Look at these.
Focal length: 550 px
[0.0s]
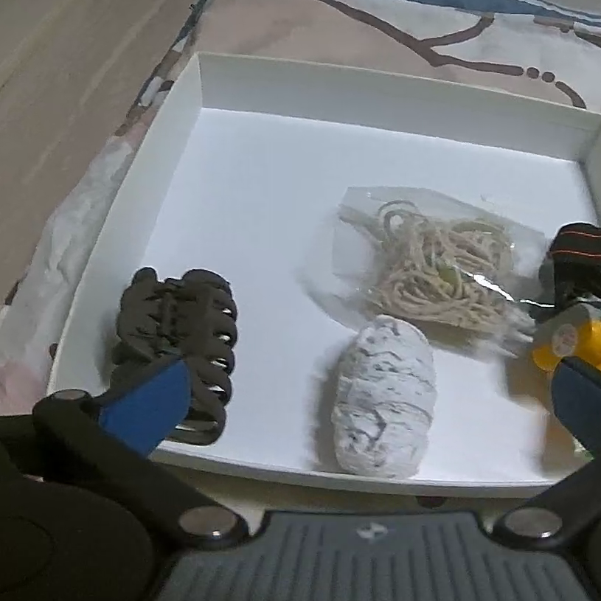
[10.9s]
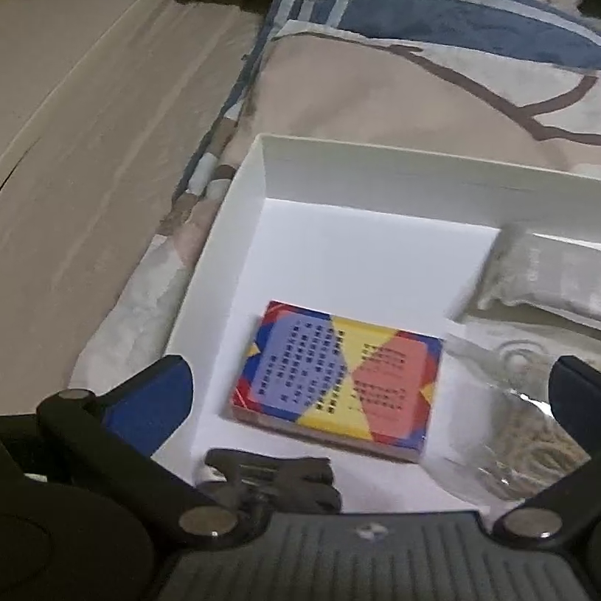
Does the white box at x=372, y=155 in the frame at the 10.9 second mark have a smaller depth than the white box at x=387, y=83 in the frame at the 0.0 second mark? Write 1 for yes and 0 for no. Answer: 1
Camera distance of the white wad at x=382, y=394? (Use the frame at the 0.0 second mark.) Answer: 24.5 centimetres.
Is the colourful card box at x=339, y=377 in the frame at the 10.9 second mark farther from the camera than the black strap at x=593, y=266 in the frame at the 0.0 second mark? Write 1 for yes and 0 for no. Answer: 0
